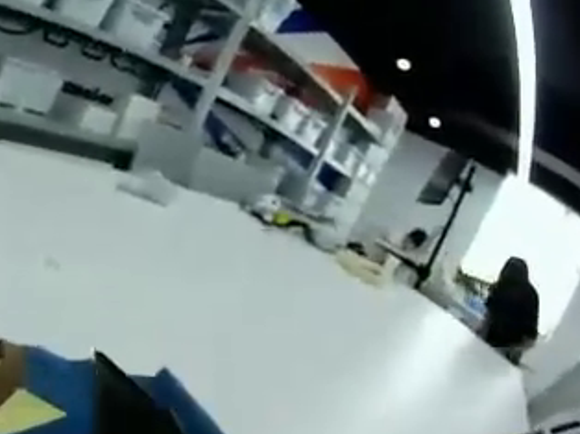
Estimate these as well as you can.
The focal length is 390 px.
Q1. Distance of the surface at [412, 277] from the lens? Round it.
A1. ~82 inches.

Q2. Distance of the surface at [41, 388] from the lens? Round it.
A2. ~7 inches.

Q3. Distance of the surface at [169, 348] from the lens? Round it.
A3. ~13 inches.

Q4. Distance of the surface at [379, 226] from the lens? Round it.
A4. ~209 inches.

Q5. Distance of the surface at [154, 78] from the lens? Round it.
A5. ~107 inches.

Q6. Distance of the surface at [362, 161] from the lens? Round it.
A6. ~182 inches.

